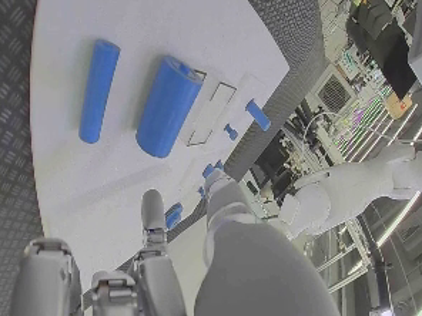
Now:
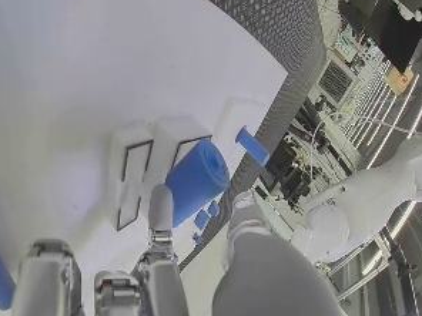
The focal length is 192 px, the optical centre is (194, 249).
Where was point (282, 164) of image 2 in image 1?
[275, 163]
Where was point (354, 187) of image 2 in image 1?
[338, 174]
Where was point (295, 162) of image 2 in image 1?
[287, 163]
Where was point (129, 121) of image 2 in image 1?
[192, 57]
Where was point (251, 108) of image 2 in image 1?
[260, 86]
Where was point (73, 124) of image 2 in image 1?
[169, 41]
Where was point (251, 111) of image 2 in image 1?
[259, 89]
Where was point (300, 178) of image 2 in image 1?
[290, 180]
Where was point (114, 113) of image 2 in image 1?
[188, 47]
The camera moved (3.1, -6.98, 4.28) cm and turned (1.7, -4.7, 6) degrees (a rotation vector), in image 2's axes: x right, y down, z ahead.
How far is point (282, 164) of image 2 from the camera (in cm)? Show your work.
In image 1: (275, 163)
Lens distortion: too large to triangulate
Depth by eye ≈ 172.5 cm
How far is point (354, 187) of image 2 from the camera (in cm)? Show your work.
In image 1: (338, 174)
Lens distortion: too large to triangulate
Depth by eye ≈ 28.3 cm
